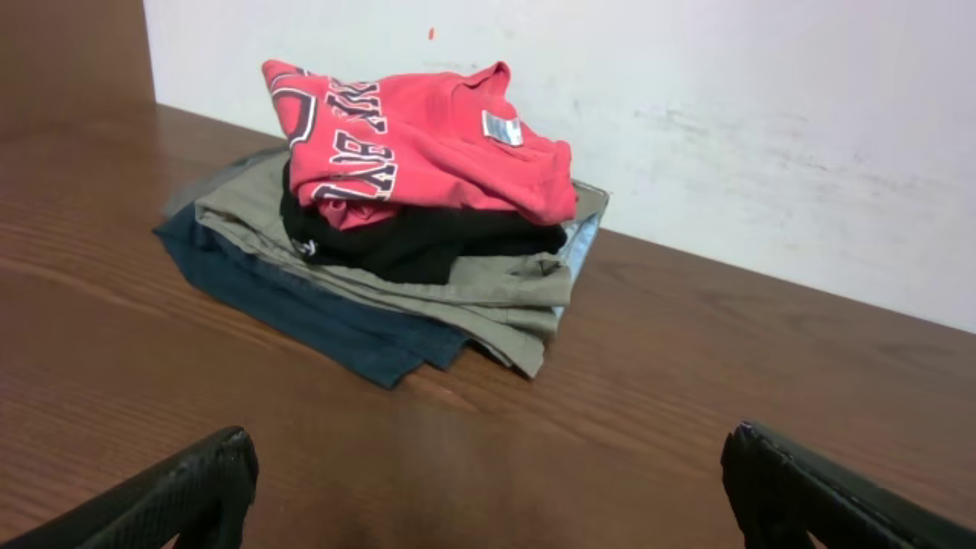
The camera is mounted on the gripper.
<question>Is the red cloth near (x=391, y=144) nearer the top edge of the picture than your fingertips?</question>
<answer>yes</answer>
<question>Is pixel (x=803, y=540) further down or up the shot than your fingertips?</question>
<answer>down</answer>
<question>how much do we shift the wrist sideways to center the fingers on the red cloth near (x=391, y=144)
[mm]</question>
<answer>73 millimetres left</answer>
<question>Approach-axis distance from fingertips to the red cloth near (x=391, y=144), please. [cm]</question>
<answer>29 centimetres</answer>
